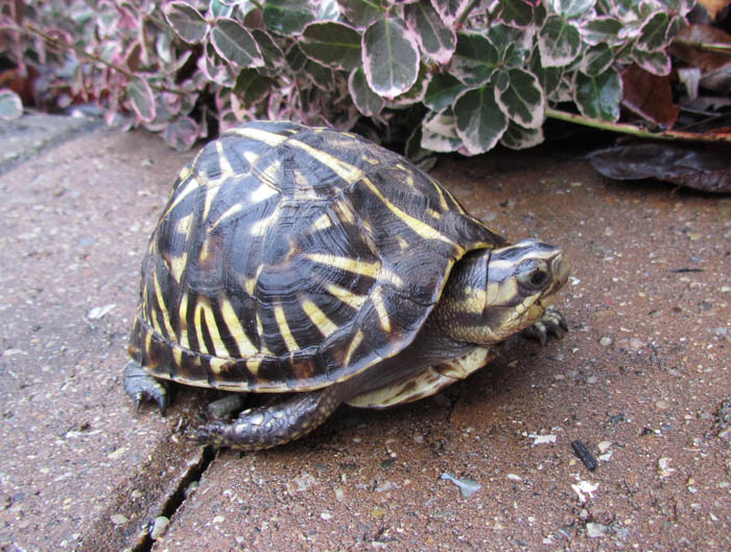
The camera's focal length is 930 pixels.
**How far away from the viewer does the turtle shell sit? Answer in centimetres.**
30.6

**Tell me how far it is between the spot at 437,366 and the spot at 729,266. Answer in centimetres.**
13.5

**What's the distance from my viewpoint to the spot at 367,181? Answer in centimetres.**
31.7

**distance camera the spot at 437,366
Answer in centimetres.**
31.8

